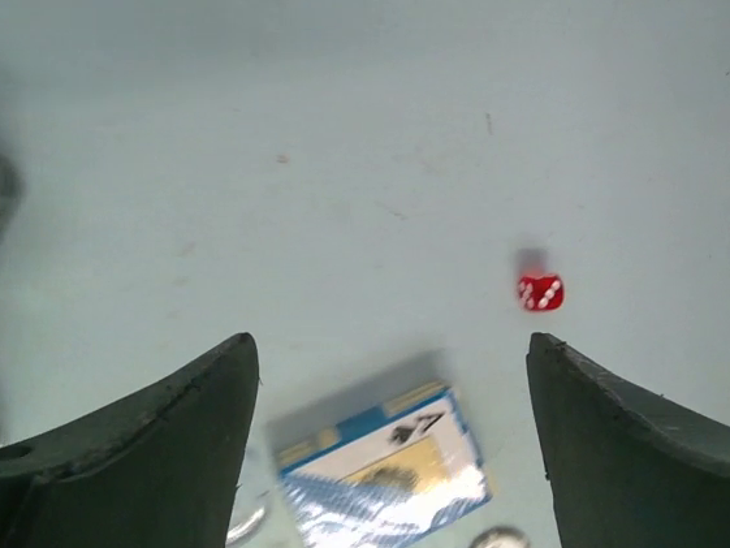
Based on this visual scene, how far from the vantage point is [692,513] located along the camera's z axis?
2.52 inches

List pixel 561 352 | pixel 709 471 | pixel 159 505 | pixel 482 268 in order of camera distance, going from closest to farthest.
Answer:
pixel 709 471, pixel 159 505, pixel 561 352, pixel 482 268

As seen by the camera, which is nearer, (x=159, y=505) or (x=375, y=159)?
(x=159, y=505)

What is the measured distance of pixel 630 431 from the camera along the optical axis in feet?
0.27

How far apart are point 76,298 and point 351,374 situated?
0.13m

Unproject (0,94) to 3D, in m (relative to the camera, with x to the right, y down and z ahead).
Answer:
(-0.147, -0.073, 0.234)

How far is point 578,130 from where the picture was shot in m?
0.29

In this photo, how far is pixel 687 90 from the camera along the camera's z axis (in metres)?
0.30

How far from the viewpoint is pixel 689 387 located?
1.056 ft

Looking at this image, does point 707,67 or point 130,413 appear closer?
point 130,413

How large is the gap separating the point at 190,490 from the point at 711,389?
33.1cm

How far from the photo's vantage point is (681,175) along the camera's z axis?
30.8cm

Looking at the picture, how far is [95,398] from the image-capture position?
0.25m

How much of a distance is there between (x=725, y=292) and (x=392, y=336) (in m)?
0.21

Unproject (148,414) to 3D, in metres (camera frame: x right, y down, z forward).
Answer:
(-0.035, 0.023, 0.094)

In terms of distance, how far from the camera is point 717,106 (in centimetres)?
31.0

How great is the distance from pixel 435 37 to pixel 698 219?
0.606ft

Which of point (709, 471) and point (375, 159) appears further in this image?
point (375, 159)

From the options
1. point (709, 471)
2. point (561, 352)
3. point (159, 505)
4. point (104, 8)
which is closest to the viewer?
point (709, 471)

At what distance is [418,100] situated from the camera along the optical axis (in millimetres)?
272

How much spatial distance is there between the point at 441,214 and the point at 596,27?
0.430 ft

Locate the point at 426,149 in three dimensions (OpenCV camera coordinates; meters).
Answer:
(0.030, -0.061, 0.274)

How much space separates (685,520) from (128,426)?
0.08 metres
